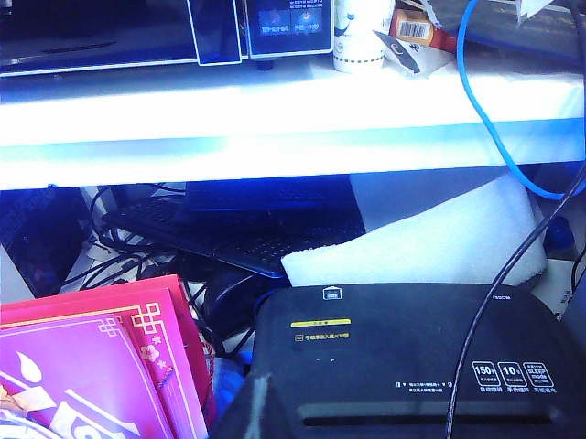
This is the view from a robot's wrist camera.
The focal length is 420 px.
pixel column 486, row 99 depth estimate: 379 millimeters
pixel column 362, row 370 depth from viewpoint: 414 millimeters
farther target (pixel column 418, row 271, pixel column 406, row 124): pixel column 418, row 271
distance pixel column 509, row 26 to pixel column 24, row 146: 476 millimeters
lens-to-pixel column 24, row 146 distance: 419 millimeters
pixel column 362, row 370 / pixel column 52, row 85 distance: 418 millimeters
